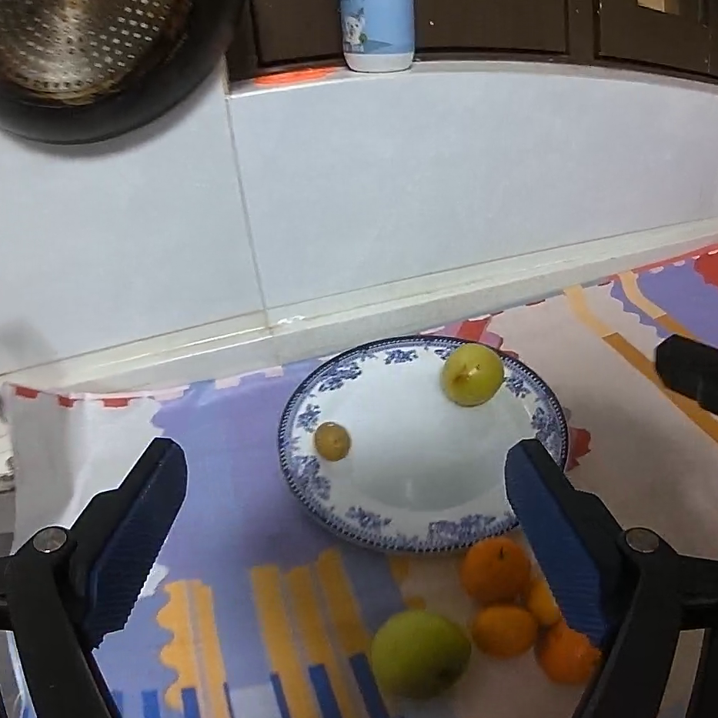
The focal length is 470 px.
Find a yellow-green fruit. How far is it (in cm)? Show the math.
Pixel: (472, 373)
Edges: (449, 398), (495, 351)
Size in the image = sqrt((495 - 449)**2 + (398 - 351)**2) = 66 px
Real size ~ 5.1 cm
Depth = focal length * real size / size in the image = 470 * 5.1 / 66 = 36.3 cm
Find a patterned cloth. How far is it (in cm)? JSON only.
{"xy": [237, 672], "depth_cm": 20.6}
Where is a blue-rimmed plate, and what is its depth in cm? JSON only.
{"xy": [421, 474], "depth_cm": 31.8}
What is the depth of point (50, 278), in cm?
33.6
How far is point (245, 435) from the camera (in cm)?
36.5
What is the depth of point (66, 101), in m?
0.244
